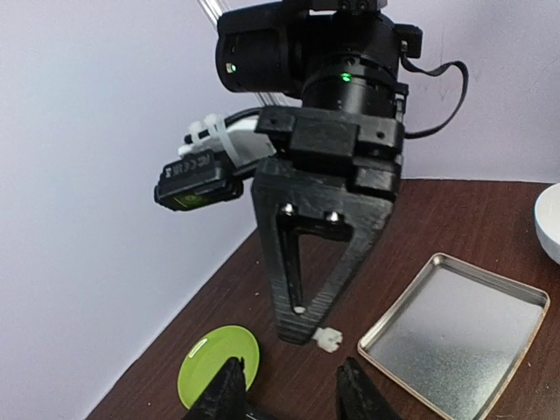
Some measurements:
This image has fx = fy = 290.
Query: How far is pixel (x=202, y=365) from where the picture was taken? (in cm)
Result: 41.1
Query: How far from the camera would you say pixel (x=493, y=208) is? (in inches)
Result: 14.6
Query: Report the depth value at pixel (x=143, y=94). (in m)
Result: 0.521
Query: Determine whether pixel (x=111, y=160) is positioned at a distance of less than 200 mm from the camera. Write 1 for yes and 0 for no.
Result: 0
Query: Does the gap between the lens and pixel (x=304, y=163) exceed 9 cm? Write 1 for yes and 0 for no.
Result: 1
